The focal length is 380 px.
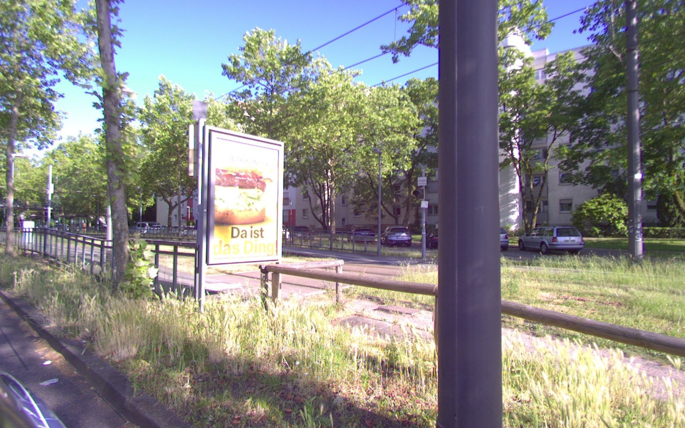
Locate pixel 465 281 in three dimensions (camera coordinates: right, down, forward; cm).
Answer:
(281, 149, 867)

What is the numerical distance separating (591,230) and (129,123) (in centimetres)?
4188

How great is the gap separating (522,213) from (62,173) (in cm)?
5386

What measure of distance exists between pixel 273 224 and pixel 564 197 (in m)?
40.1

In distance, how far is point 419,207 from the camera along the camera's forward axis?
4503 centimetres

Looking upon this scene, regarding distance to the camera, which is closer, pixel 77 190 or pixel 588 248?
pixel 588 248

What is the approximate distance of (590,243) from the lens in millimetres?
26186

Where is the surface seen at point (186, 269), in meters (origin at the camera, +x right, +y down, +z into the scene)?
(-4.61, 1.59, 10.94)

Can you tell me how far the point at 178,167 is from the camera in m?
35.3

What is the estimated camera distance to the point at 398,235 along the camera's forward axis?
1024 inches

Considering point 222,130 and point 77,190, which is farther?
point 77,190

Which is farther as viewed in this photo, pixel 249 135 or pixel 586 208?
pixel 586 208

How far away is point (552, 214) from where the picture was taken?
3919cm

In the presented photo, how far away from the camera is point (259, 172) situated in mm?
5945

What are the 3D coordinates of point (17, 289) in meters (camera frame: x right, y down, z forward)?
(-6.69, 1.51, 7.52)

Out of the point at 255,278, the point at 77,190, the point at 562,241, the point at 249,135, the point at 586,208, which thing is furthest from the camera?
the point at 77,190

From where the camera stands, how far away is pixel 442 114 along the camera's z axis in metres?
2.12

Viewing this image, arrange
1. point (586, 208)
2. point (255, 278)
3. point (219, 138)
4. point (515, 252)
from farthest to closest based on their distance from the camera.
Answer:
point (586, 208), point (515, 252), point (255, 278), point (219, 138)

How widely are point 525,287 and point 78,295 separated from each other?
8674 millimetres

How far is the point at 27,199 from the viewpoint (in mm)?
69197

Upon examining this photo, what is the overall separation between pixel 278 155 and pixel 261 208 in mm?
927

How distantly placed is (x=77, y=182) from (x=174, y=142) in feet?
97.1

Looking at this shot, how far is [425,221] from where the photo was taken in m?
47.1
